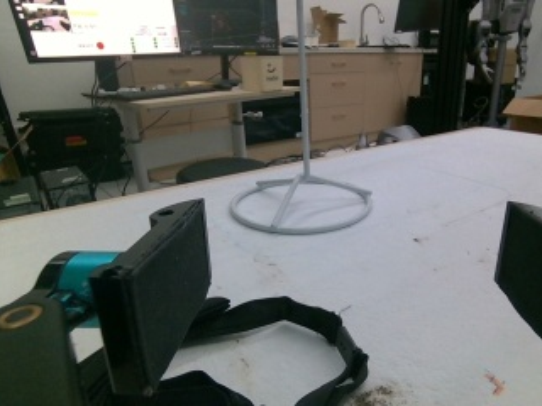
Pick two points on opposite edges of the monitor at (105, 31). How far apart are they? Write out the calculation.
Real size ≈ 58.1 cm
Endpoints: (19, 31), (176, 31)
Apparent size = 176 − 19 = 157 px
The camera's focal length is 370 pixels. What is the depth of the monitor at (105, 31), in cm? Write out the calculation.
Depth = focal length × real size ÷ apparent size = 370 × 58.1 ÷ 157 = 136.9 cm
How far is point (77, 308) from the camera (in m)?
0.072
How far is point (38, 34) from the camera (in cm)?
127.5
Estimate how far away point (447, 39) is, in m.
1.495
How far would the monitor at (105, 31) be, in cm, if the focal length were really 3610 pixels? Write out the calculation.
Depth = focal length × real size ÷ apparent size = 3610 × 58.1 ÷ 157 = 1335.9 cm
